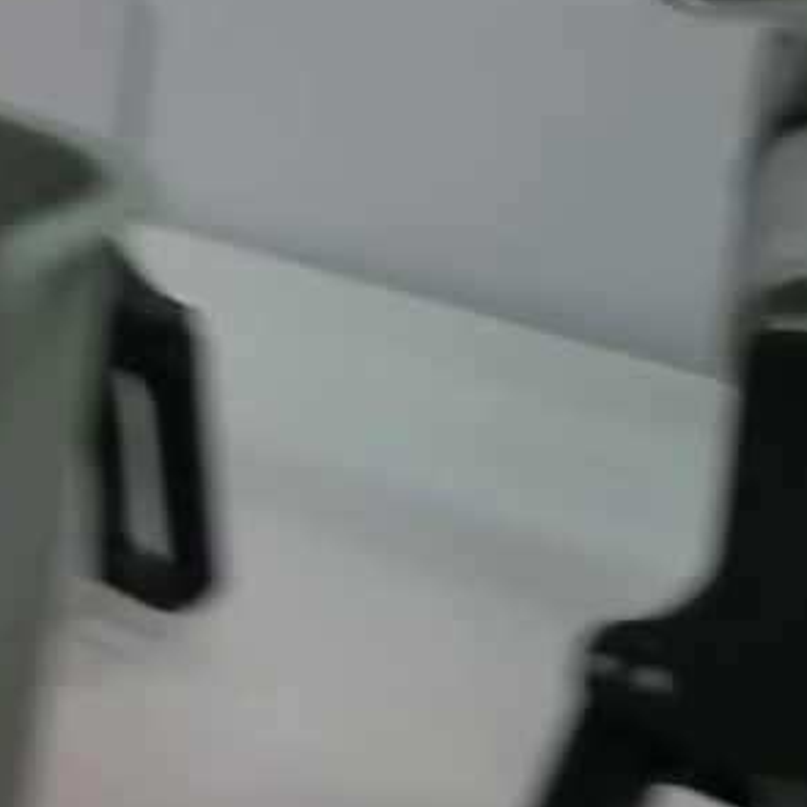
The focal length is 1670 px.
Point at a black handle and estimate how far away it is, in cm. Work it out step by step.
Location: (152, 352)
Edge pixels: (149, 283), (159, 609)
Size in pixels = sqrt((159 - 149)^2 + (609 - 283)^2) = 326 px
Actual size ≈ 9.8 cm
Distance = focal length * actual size / size in pixels = 1670 * 9.8 / 326 = 50.2 cm
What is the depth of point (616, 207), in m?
0.865
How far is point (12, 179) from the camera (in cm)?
31.4
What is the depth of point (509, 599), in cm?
58.2
